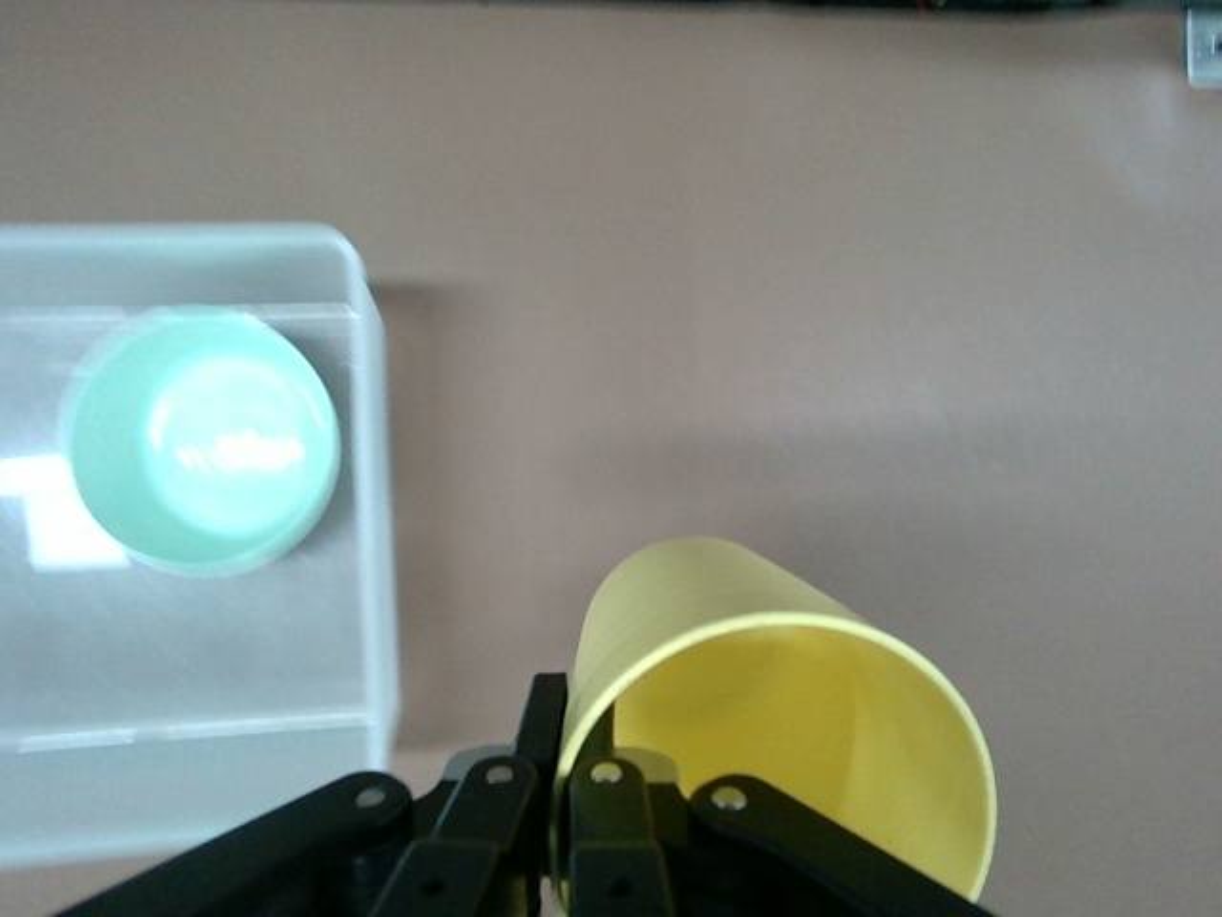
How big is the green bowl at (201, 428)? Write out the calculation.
Physical size: about 12.5 cm
Edge pixels: (201, 308), (201, 574)
Size in the image = 574 - 308 = 266 px
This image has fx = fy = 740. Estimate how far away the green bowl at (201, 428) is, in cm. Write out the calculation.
Depth = focal length * physical size / size in the image = 740 * 12.5 / 266 = 34.8 cm
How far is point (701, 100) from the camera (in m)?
0.401
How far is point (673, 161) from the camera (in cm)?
39.9
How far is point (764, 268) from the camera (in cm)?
40.5
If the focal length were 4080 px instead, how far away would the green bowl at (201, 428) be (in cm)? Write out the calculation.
Depth = focal length * physical size / size in the image = 4080 * 12.5 / 266 = 191.7 cm
